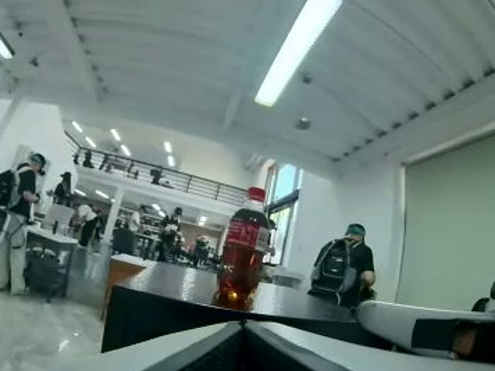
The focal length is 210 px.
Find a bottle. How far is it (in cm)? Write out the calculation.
Pixel: (245, 249)
Edges: (225, 240), (265, 250)
Size in the image = sqrt((265 - 225)^2 + (250 - 240)^2) = 41 px
True size: about 5.6 cm
Distance from the camera = focal length * true size / size in the image = 210 * 5.6 / 41 = 28.7 cm
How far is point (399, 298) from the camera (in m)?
1.91
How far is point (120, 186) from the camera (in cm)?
378.0
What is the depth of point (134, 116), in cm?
259.5
